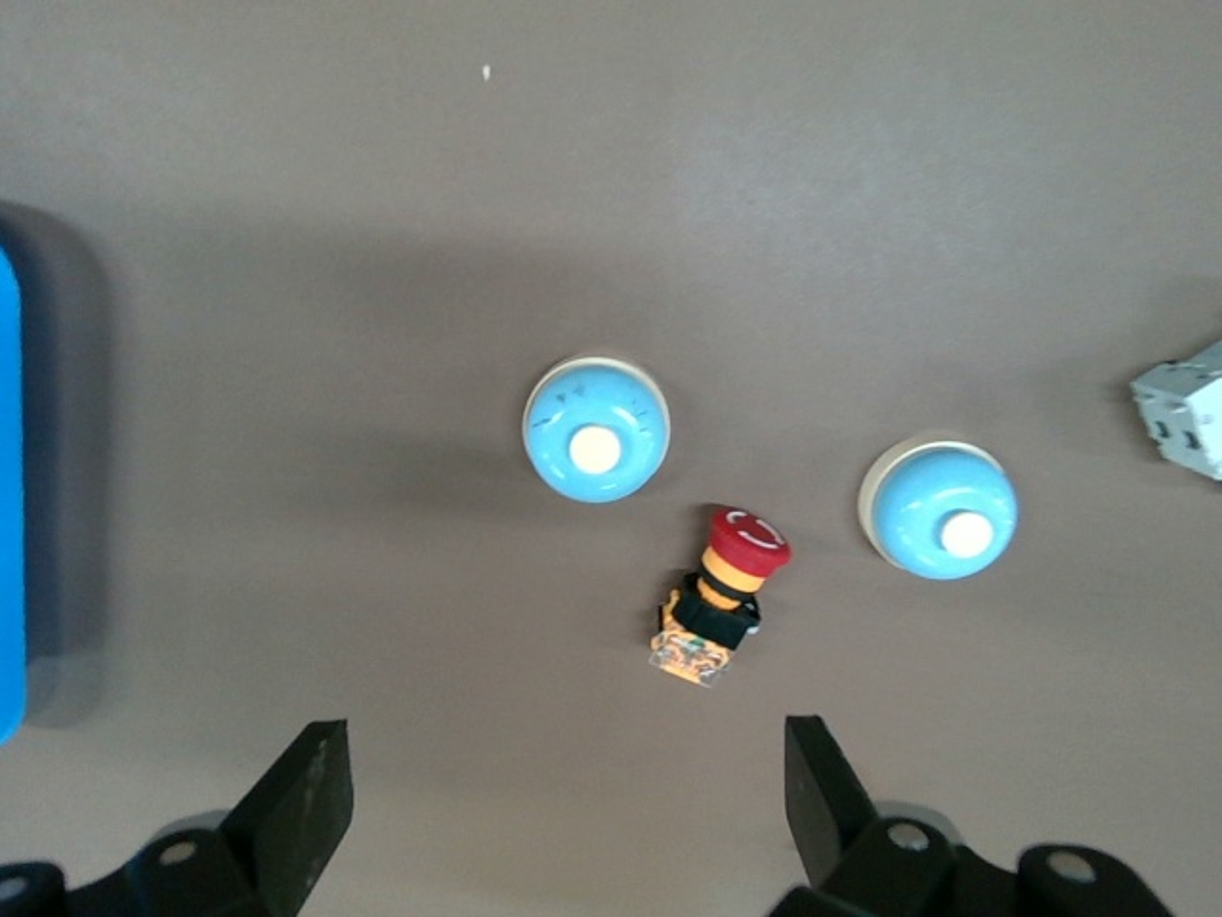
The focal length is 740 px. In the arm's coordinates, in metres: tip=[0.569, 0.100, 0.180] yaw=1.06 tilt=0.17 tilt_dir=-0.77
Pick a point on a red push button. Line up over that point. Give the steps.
Red push button: at (724, 591)
Spot straight below the gripper: (601, 503)
Offset right in the image ≈ 0.053 m
Offset up in the image ≈ -0.043 m
Image right, in the arm's axes = (cos(yaw), sin(yaw)) = (cos(1.06), sin(1.06)) = (0.489, 0.872)
Image up, in the arm's axes = (-sin(yaw), cos(yaw)) = (-0.872, 0.489)
Move = offset right × image right + offset up × image up = 0.053 × (0.489, 0.872) + (-0.043) × (-0.872, 0.489) = (0.063, 0.025) m
New position = tip + move = (0.569, 0.100) + (0.063, 0.025) = (0.632, 0.125) m
Length of the move = √(0.063² + 0.025²) = 0.068 m
Lined up already (within 0.02 m)? 0.068 ≥ 0.02, so no
